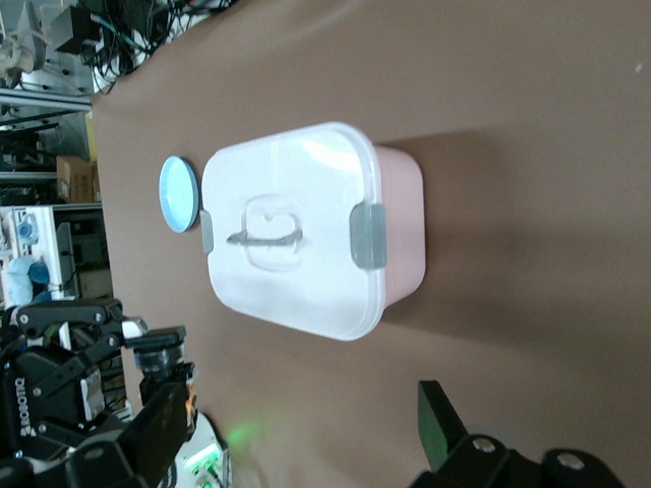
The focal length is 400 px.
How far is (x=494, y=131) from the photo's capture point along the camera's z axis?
44.1cm

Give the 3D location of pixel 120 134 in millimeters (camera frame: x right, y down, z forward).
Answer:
(-661, -354, 1244)

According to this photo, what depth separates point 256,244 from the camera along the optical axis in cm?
51.8

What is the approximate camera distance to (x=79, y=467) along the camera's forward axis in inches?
3.89

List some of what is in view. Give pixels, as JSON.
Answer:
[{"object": "switch", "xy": [155, 361]}]

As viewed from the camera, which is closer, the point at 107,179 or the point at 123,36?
the point at 123,36

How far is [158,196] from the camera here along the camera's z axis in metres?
1.101

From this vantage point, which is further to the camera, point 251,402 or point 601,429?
point 251,402

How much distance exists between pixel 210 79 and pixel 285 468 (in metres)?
0.841

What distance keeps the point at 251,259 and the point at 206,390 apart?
2.125ft

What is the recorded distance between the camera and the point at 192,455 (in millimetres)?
948

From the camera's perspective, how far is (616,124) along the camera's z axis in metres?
0.363

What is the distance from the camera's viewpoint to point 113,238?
1.417 m

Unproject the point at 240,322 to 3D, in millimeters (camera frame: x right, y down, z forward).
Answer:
(-194, 171, 872)

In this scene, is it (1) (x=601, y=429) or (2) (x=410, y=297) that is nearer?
(1) (x=601, y=429)

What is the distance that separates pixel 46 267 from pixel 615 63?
2973 millimetres

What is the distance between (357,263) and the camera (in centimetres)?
40.6

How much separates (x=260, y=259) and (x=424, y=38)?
13.79 inches
